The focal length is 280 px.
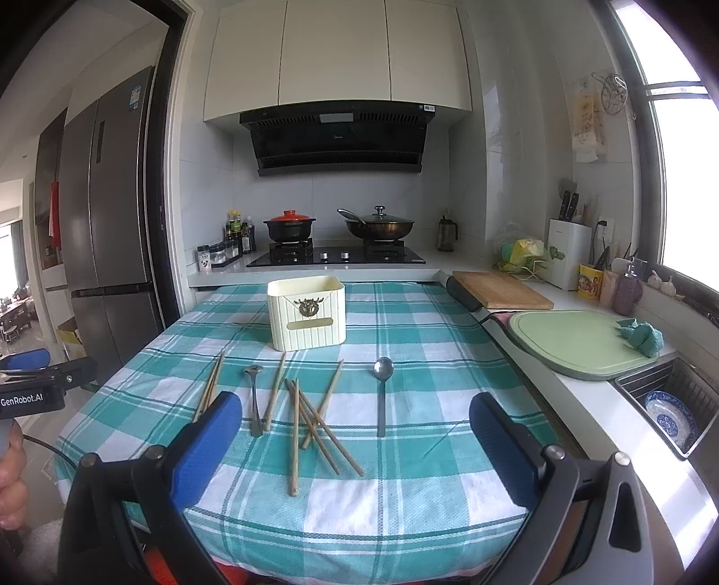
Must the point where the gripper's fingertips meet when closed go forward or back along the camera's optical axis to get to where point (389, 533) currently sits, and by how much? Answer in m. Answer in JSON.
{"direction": "forward", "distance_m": 0.088}

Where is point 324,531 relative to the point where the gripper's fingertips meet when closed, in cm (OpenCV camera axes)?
(-3.3, 19.1, 8.9)

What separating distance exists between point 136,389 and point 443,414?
0.570 metres

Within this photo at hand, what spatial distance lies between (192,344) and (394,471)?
1.803 feet

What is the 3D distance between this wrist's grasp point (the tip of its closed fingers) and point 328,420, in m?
0.291

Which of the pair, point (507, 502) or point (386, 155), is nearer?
point (507, 502)

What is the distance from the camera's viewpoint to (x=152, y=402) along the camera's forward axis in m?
0.384

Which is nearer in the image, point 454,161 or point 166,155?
point 166,155

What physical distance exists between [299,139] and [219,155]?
0.451 m

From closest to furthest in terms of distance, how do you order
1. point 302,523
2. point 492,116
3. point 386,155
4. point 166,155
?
point 302,523, point 166,155, point 492,116, point 386,155

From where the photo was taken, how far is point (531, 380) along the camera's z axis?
43.9 cm

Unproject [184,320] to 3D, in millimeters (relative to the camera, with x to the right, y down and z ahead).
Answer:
(-520, 28, 727)

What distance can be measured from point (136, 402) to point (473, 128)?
1512 mm

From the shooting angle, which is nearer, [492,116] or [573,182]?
[573,182]

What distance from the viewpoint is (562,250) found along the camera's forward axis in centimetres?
77.3

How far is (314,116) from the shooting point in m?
1.030

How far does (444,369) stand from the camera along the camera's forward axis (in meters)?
0.505

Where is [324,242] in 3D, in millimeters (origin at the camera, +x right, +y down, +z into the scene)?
(-176, -394, 1555)

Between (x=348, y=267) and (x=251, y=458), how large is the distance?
0.817 metres

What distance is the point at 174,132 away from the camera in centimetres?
74.4

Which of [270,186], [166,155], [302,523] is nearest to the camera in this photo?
[302,523]

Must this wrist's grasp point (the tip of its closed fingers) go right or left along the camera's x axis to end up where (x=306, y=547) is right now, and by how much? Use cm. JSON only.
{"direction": "left", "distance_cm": 5.1}

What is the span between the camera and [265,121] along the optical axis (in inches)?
39.41

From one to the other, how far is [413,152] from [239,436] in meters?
1.429

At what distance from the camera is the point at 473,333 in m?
0.643

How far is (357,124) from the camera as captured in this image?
1.134 meters

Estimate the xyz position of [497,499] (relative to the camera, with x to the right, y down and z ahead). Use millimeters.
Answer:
(166, 219, 235)
